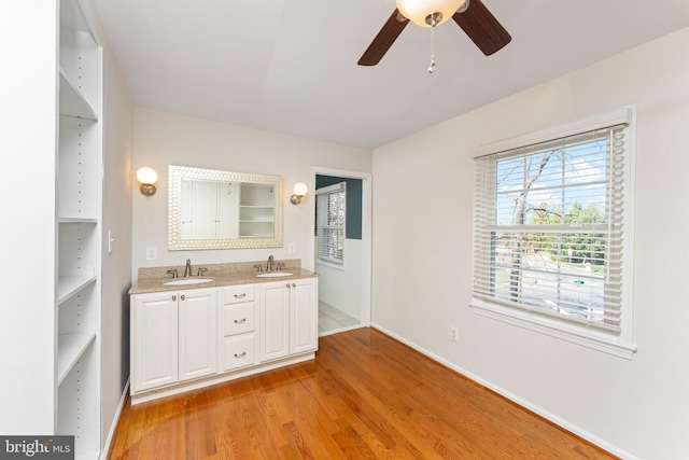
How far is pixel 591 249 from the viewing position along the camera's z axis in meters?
1.84

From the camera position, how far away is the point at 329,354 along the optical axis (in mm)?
3002

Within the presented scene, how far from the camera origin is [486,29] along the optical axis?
1.11 m

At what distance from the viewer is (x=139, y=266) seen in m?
2.55

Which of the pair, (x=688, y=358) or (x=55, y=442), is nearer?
(x=55, y=442)

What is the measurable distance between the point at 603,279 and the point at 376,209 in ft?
7.94

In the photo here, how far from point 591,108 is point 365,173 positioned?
7.84 feet

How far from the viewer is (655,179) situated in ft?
5.21

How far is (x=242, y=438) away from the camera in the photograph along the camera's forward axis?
1.80 meters

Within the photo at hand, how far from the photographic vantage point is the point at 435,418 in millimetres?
2016

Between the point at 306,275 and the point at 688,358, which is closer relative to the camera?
the point at 688,358

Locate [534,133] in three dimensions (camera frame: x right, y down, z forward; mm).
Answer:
(1413, -721, 2092)

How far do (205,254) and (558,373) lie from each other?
10.3 ft

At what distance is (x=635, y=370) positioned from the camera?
64.7 inches

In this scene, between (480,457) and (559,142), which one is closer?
(480,457)

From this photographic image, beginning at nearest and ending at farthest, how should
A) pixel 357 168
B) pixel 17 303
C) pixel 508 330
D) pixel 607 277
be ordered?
pixel 17 303
pixel 607 277
pixel 508 330
pixel 357 168

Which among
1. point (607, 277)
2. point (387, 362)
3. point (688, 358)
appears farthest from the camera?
point (387, 362)

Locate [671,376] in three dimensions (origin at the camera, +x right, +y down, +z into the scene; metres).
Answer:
(1.77, 0.79, 1.52)

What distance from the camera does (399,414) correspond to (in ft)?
6.73

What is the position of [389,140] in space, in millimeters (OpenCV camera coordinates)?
(554, -1109, 3490)

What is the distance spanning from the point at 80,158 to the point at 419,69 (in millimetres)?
2056

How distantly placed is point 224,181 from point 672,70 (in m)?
3.36

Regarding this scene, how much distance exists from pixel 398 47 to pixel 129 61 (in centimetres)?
176
